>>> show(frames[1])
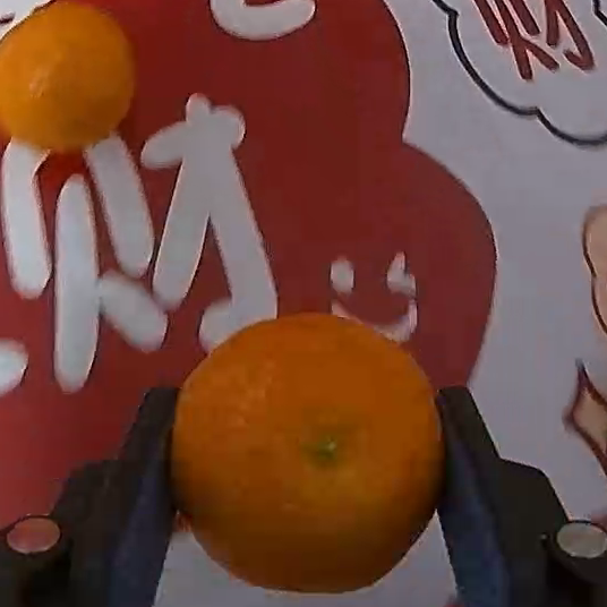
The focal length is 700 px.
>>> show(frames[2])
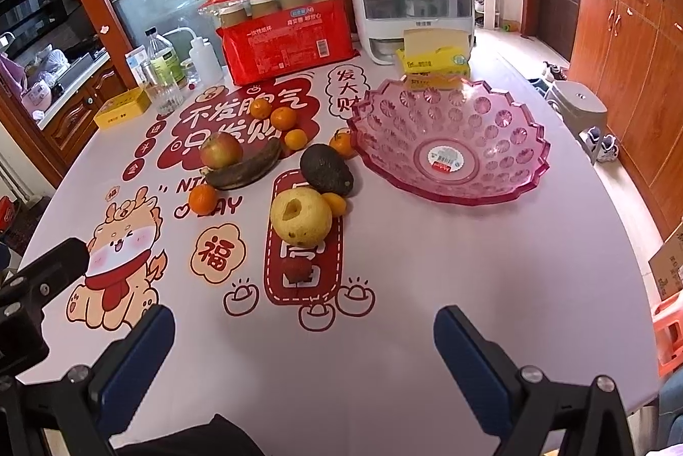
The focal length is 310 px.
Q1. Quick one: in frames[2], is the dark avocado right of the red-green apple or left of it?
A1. right

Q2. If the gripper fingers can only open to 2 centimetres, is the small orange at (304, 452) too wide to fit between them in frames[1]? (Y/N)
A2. Y

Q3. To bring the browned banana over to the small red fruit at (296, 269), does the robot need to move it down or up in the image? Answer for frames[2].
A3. down

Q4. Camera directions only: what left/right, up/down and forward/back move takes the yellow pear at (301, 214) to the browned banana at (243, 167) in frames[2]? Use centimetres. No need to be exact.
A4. left by 9 centimetres / up by 7 centimetres / forward by 11 centimetres

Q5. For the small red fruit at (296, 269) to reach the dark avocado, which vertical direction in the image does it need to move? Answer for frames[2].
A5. up

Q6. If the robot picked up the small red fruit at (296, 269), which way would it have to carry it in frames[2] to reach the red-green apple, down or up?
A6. up

